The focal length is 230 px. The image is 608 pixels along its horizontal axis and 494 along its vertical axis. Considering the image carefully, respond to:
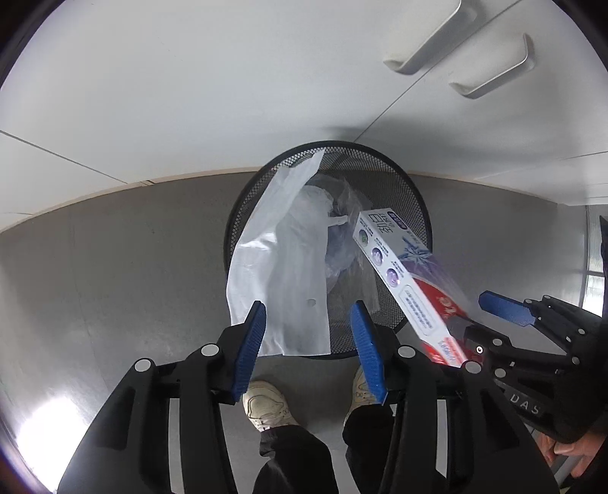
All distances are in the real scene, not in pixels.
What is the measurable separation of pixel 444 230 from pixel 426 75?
0.510 m

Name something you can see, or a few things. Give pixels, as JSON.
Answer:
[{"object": "bin", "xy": [418, 228]}]

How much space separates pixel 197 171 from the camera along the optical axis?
0.405 meters

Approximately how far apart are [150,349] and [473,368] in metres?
0.618

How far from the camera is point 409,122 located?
24.1cm

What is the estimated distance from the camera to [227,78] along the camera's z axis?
147 mm

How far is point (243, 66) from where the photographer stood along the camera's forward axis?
0.135m

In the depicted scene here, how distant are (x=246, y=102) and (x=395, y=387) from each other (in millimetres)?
248

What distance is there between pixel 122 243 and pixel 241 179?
1.066 feet

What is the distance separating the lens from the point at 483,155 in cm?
32.3

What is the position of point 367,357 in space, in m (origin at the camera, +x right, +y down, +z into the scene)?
(0.024, 0.042, 0.084)

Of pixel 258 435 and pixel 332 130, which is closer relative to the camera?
pixel 332 130

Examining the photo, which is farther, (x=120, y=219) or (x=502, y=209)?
(x=502, y=209)

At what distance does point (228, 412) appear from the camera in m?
0.489

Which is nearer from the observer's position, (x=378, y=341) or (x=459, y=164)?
(x=378, y=341)

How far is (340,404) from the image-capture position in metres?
0.552

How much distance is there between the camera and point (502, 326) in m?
0.517

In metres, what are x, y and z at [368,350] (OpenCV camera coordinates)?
(0.024, 0.040, 0.085)
